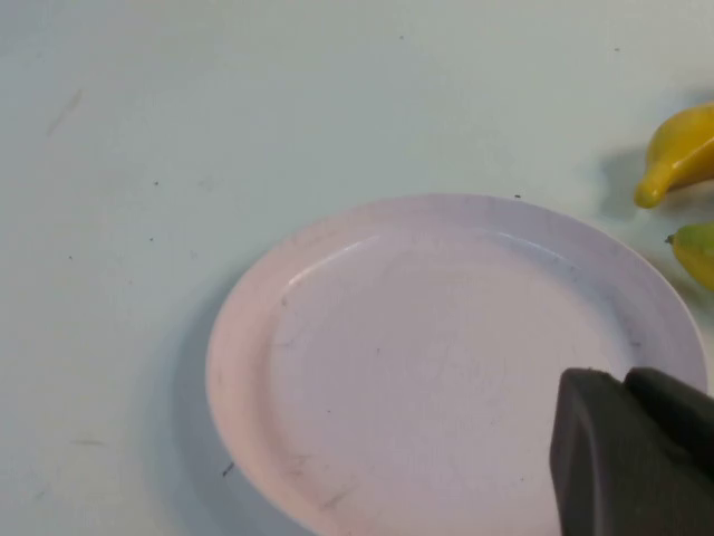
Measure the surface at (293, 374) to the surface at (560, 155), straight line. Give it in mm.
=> 206 millimetres
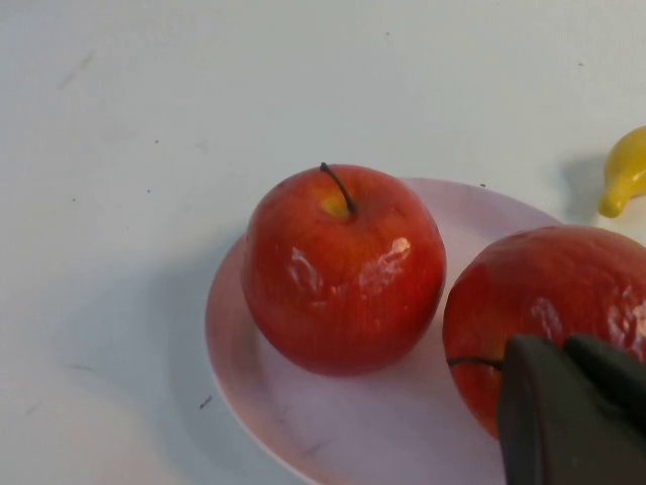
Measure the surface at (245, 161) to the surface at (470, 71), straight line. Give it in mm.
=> 198 millimetres
